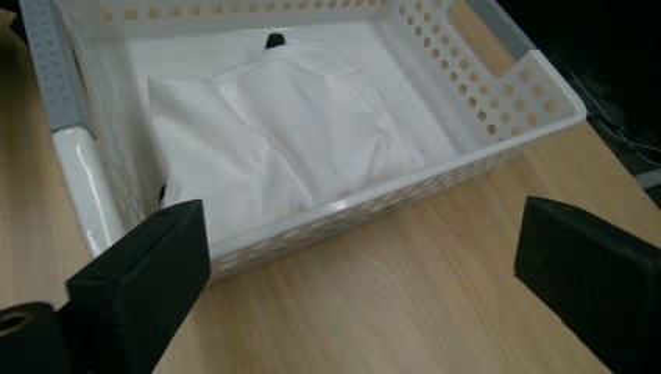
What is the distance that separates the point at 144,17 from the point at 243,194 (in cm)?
17.2

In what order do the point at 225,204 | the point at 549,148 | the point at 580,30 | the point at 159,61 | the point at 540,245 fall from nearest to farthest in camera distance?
the point at 540,245 → the point at 225,204 → the point at 159,61 → the point at 549,148 → the point at 580,30

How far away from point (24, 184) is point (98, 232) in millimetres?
126

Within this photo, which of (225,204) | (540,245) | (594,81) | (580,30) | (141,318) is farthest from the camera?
(594,81)

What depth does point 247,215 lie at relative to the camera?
0.172 m

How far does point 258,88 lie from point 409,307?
0.551 ft

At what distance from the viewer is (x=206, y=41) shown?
279 millimetres

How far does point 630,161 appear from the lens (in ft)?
5.335

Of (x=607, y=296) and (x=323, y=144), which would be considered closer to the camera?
(x=607, y=296)

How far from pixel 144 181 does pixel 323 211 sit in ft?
0.444

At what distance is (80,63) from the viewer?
6.69 inches

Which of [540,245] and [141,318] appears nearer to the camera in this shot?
[141,318]

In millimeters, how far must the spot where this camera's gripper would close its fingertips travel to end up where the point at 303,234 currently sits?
71

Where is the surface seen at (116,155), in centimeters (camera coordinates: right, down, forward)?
(-10.9, -1.6, 17.2)

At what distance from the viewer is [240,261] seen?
166mm

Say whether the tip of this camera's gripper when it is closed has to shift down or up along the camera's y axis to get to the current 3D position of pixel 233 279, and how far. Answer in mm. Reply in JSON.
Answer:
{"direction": "down", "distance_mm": 48}

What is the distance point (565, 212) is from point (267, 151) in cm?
14.6

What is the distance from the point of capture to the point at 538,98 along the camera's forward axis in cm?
25.2

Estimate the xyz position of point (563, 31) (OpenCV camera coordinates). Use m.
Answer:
(0.926, -0.614, 1.333)

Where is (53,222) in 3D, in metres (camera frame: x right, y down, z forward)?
(-0.154, 0.020, 0.187)

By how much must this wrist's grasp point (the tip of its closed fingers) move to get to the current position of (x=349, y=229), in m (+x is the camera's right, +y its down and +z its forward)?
(0.005, 0.023, 0.121)

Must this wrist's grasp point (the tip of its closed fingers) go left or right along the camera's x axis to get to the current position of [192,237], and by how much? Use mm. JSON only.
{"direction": "left", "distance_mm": 41}

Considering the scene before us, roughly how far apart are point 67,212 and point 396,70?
0.286m

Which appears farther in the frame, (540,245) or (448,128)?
(448,128)

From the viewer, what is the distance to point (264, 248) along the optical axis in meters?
0.166

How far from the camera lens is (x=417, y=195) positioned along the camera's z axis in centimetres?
22.9

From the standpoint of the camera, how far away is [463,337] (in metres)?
0.221
